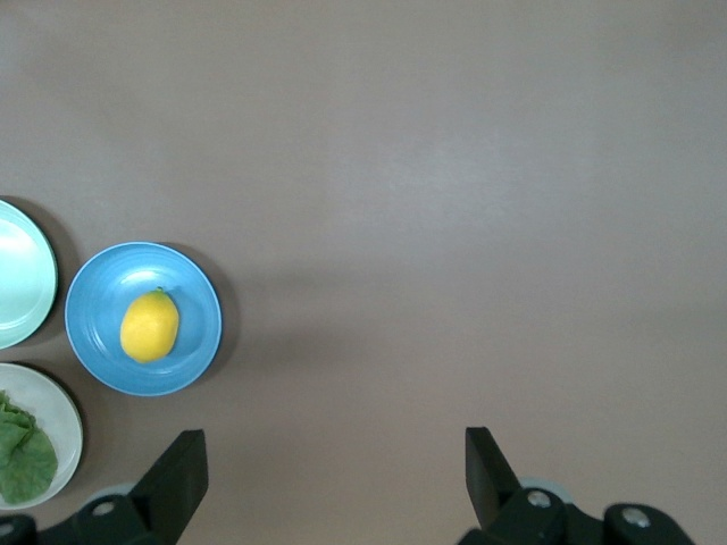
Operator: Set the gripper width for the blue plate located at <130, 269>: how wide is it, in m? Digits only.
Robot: 0.192
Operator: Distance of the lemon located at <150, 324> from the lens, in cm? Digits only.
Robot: 51.0
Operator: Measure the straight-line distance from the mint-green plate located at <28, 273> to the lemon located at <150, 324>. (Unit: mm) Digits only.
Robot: 192
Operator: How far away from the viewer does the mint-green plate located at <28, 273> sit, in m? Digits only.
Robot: 0.553
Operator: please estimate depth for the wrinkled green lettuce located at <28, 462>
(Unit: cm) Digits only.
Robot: 57.6
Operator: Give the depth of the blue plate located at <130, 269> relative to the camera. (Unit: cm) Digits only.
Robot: 55.5
